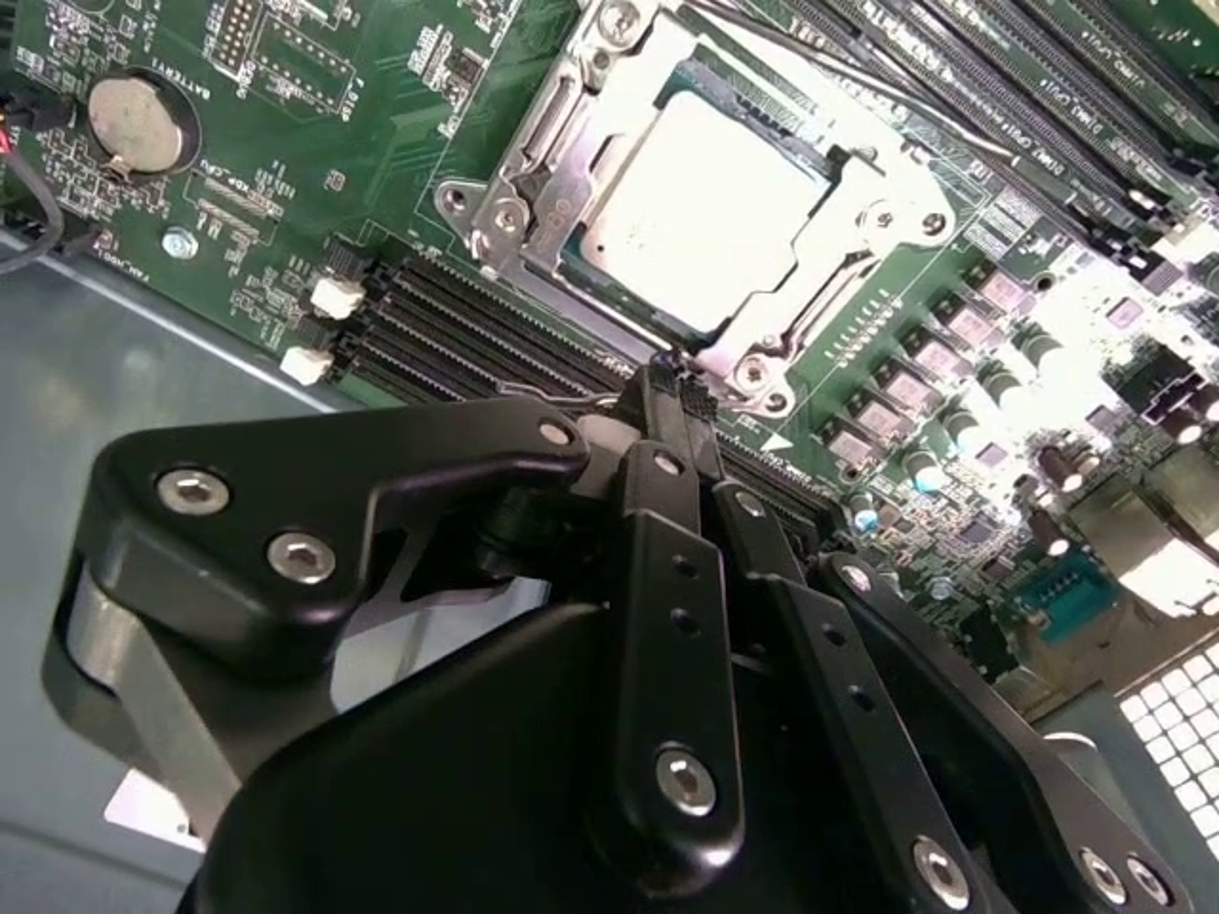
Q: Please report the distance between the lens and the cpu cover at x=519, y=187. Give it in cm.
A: Roughly 16.6 cm from the viewpoint.
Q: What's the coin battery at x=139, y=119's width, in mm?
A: That'd be about 24 mm.
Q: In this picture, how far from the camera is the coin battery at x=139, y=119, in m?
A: It's 0.161 m away.
